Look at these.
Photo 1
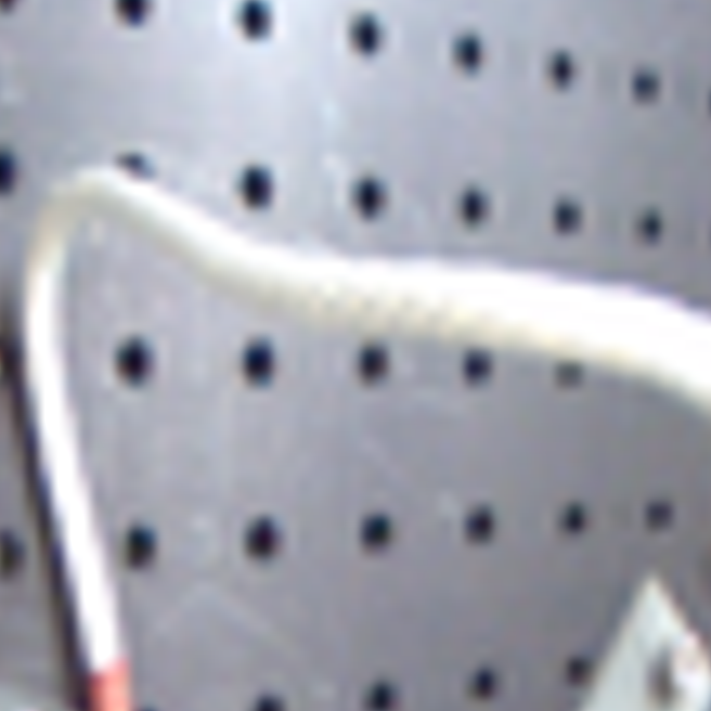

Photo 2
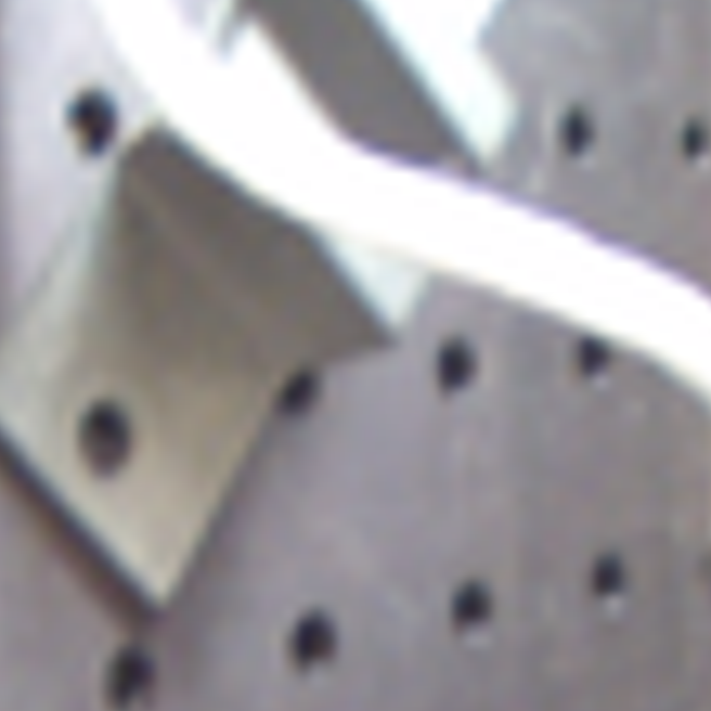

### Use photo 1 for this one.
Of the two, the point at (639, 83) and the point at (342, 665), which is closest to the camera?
the point at (342, 665)

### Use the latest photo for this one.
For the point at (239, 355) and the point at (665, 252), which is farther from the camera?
the point at (665, 252)

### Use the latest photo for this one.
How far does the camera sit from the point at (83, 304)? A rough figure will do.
15 centimetres

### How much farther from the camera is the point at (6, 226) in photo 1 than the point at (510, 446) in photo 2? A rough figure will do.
4 centimetres

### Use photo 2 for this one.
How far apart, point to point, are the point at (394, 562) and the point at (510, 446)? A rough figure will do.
2 centimetres

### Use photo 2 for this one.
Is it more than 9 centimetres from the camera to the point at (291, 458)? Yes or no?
yes

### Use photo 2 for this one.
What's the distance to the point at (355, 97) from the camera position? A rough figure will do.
16 centimetres

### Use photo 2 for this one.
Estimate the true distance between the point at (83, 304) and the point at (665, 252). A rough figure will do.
9 centimetres

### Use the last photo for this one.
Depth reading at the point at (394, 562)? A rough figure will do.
18 centimetres

